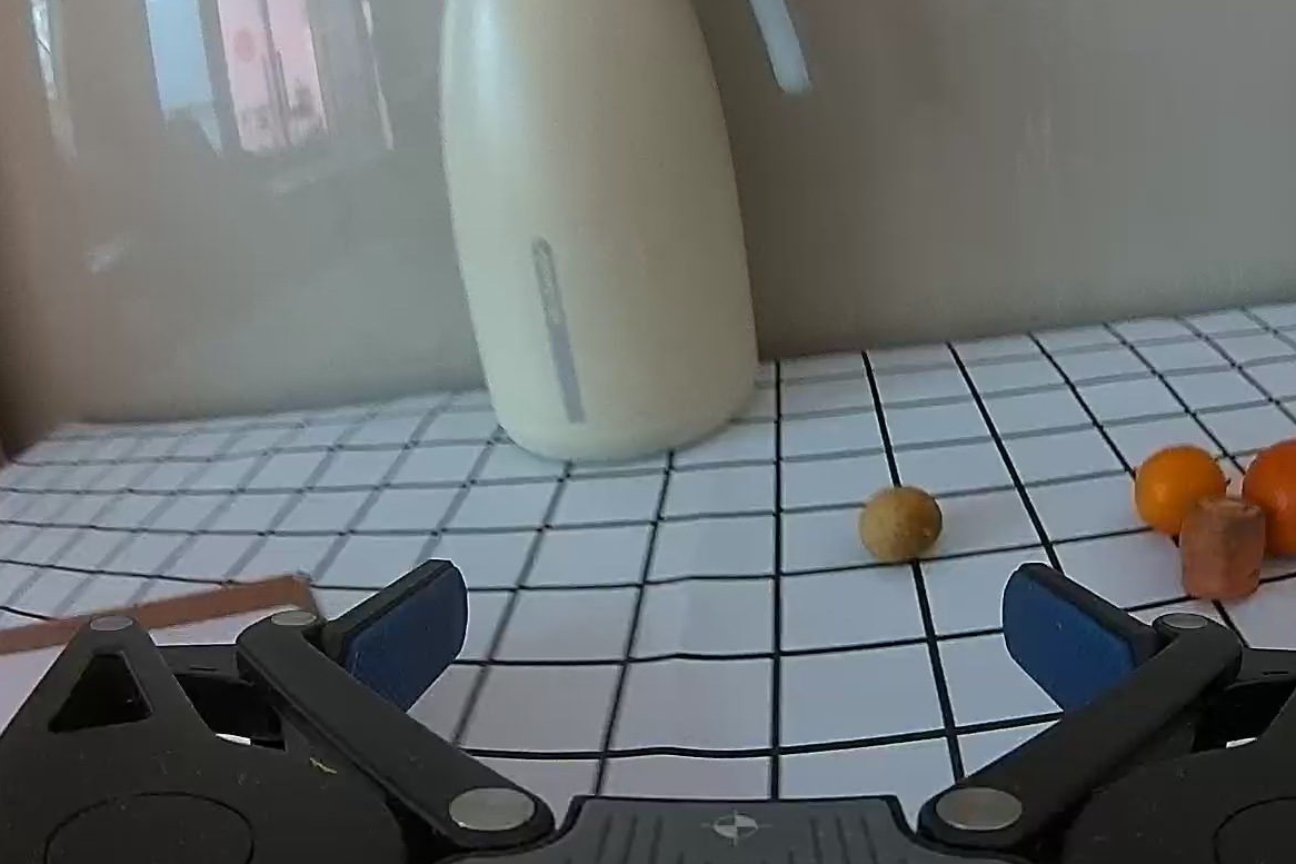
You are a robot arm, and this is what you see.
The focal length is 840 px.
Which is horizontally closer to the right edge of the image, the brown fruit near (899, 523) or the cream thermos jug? the brown fruit
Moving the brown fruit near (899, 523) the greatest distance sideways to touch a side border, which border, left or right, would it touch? left
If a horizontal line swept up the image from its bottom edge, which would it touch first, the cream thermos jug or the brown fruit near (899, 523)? the brown fruit
